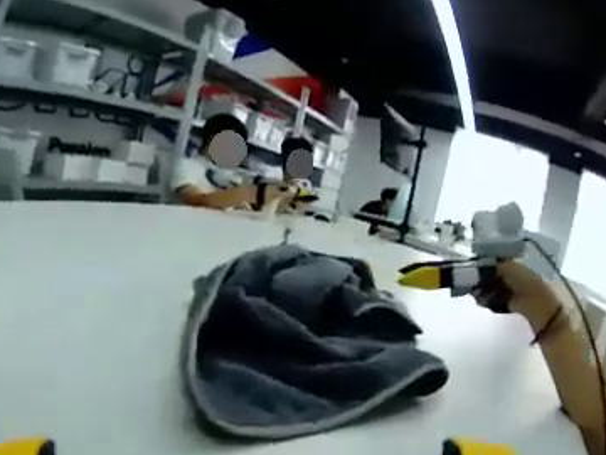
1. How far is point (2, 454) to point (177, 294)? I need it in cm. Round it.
Estimated: 34 cm.
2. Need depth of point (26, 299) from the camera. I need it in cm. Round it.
It's roughly 26 cm from the lens.
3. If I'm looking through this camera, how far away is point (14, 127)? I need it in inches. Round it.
It's roughly 68 in from the lens.
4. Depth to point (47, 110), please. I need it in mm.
1938 mm, roughly.
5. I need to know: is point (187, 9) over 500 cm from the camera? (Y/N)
N
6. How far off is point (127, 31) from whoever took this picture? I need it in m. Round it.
Approximately 1.95 m.
